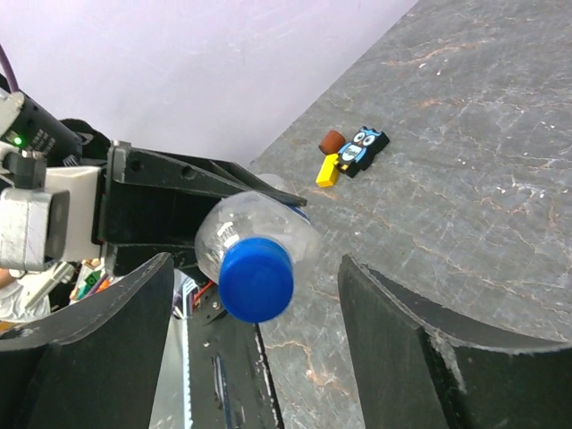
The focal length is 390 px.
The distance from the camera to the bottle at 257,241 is 0.16 metres.
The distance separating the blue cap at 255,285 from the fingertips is 0.01 metres.
